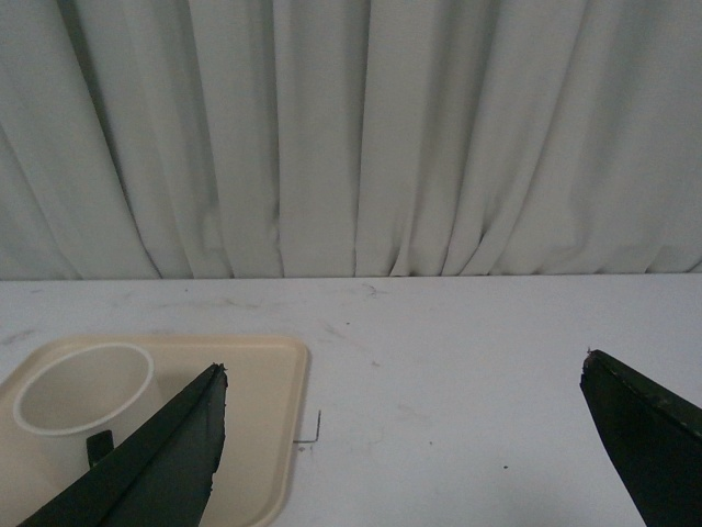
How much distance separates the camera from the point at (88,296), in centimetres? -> 59.2 centimetres
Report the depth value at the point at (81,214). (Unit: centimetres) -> 55.0 centimetres
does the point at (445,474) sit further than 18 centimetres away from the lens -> yes
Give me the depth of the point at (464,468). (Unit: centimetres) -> 36.7 centimetres
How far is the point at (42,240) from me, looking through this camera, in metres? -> 0.580 metres
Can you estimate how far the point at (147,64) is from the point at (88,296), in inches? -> 12.9 inches
